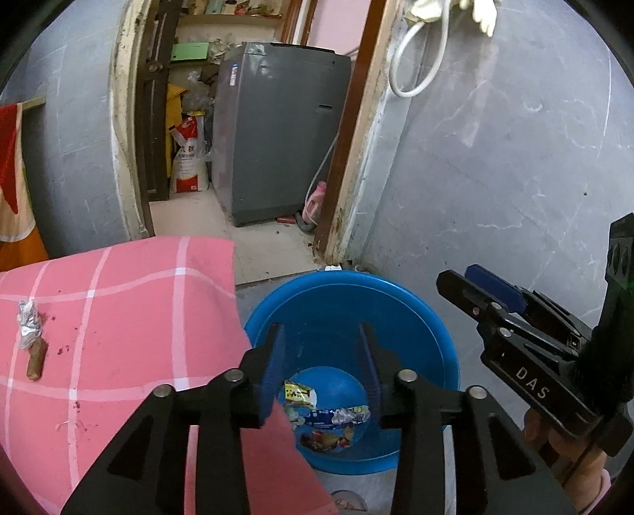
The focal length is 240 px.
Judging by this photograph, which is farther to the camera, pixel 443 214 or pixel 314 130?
pixel 314 130

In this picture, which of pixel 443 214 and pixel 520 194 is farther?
pixel 443 214

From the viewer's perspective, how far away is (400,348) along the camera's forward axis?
1.128 feet

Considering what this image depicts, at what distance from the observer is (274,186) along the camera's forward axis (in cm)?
105.1

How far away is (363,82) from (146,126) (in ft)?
3.574

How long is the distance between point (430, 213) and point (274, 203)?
0.721 meters

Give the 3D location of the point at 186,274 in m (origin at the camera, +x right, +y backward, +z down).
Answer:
(-0.111, -0.184, 0.007)

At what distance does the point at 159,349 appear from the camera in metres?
0.129

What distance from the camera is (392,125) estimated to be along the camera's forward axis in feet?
2.179

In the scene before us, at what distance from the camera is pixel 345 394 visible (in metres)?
0.462

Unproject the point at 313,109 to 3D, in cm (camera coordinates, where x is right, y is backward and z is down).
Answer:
(-1.9, -88.1, -66.9)

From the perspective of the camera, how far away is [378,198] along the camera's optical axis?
2.792ft

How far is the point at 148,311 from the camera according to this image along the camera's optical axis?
0.493 feet

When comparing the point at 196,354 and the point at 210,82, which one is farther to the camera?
the point at 210,82

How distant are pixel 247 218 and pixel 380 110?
755mm

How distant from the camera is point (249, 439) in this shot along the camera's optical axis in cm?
10.6

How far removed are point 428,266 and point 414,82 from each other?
60.8 centimetres

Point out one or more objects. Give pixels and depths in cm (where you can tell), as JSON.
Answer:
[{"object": "grey washing machine", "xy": [274, 131], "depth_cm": 87.2}, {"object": "brown stub", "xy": [36, 359]}, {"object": "blue basin", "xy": [416, 317], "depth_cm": 31.8}, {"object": "pink checked tablecloth", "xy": [119, 309], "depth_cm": 14.9}, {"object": "grey marbled wall", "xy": [495, 159], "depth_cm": 43.8}]
